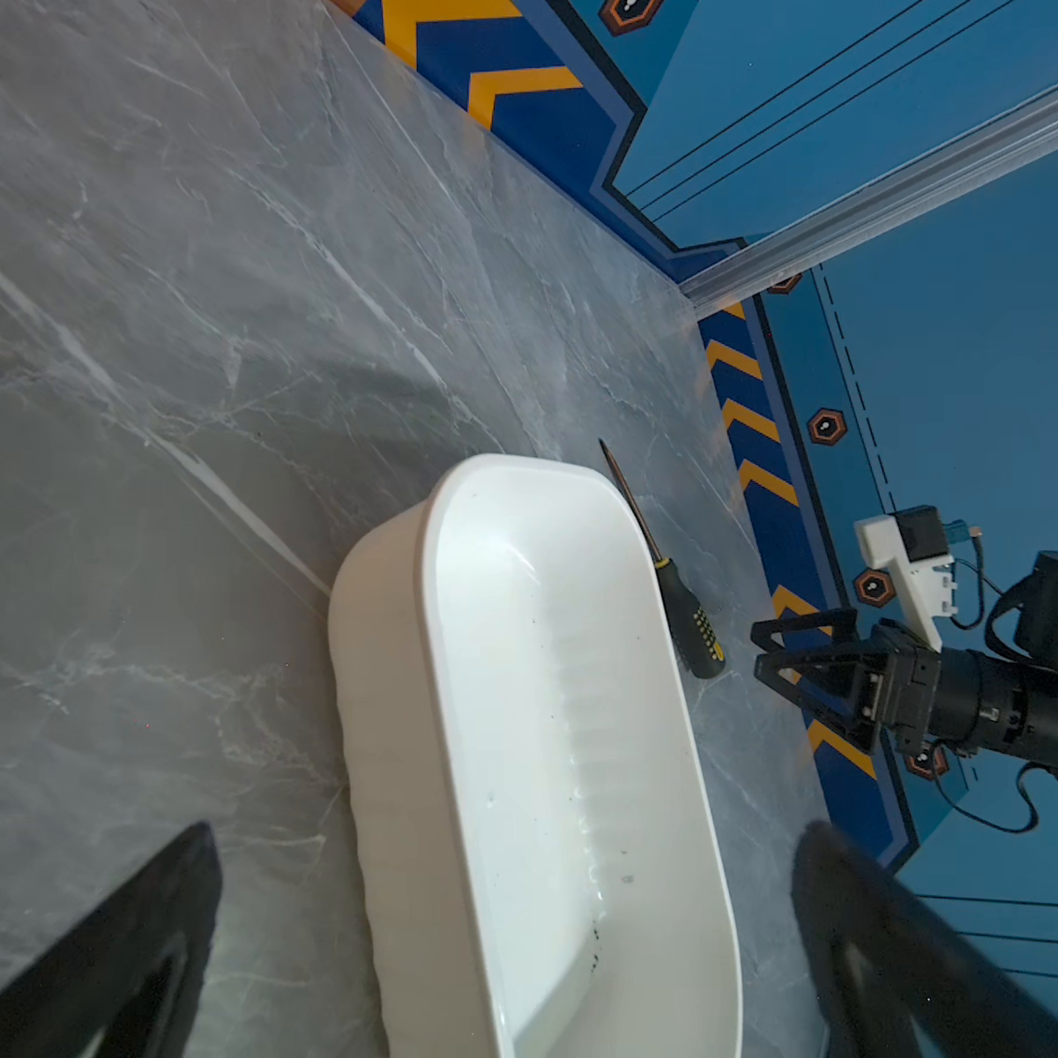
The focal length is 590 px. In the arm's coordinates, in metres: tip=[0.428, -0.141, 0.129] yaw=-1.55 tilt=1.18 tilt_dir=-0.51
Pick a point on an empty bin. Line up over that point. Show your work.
Empty bin: pixel (383, 587)
Going straight down, the gripper lands at: (171, 853)
Gap right in the image: about 0.028 m
Gap up in the image: about 0.067 m
Image right, in the arm's axes = (cos(yaw), sin(yaw)) = (cos(-1.55), sin(-1.55)) = (0.021, -1.000)
Image up, in the arm's axes = (-sin(yaw), cos(yaw)) = (1.000, 0.021)
Move = gap right * image right + gap up * image up = 0.028 * (0.021, -1.000) + 0.067 * (1.000, 0.021) = (0.068, -0.027) m
Target = tip + move = (0.428, -0.141) + (0.068, -0.027) = (0.496, -0.168) m
Distance to move = sqrt(0.068^2 + (-0.027)^2) = 0.073 m
Already lined up (within 0.02 m)? 0.073 >= 0.02, so no
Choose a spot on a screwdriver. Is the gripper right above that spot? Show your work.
Screwdriver: pixel (689, 622)
Going straight down, the gripper lands at: (171, 853)
Gap right in the image: about 0.340 m
Gap up in the image: about 0.137 m
Image right, in the arm's axes = (cos(yaw), sin(yaw)) = (cos(-1.55), sin(-1.55)) = (0.021, -1.000)
Image up, in the arm's axes = (-sin(yaw), cos(yaw)) = (1.000, 0.021)
Move = gap right * image right + gap up * image up = 0.340 * (0.021, -1.000) + 0.137 * (1.000, 0.021) = (0.144, -0.337) m
Target = tip + move = (0.428, -0.141) + (0.144, -0.337) = (0.572, -0.478) m
Distance to move = sqrt(0.144^2 + (-0.337)^2) = 0.366 m
Lined up (within 0.02 m)? 0.366 >= 0.02, so no
